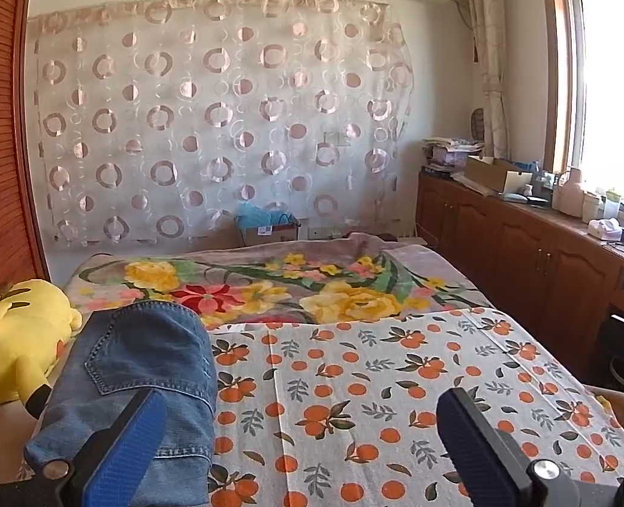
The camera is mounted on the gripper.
### In this picture, how far from the camera is point column 310, row 85?
1) 1.92 metres
2) 4.22 metres
3) 0.88 metres
4) 9.28 metres
1

### In this picture, how far from the camera is point column 39, row 339?
1) 1.14 metres
2) 0.58 metres
2

### In this picture, how far from the camera is point column 200, row 236?
1) 0.77 metres
2) 2.04 metres
3) 1.25 metres
4) 0.47 metres
2

### In this picture, how far from the camera is point column 308, row 152?
1) 2.06 metres
2) 0.97 metres
1

### In this picture, how far from the camera is point column 434, row 176?
1) 2.16 metres
2) 1.05 metres
3) 0.25 metres
4) 0.51 metres
1

### In this picture, how far from the camera is point column 341, row 289?
1) 0.63 metres
2) 2.19 metres
3) 1.17 metres
4) 0.34 metres
3

### please estimate depth for point column 310, row 497
1) 0.25 metres
2) 0.13 metres
1

### What is the true 3D distance from point column 341, row 289 to point column 39, row 339?
1) 1.53 metres
2) 0.87 metres
3) 0.50 metres
4) 2.69 metres
2

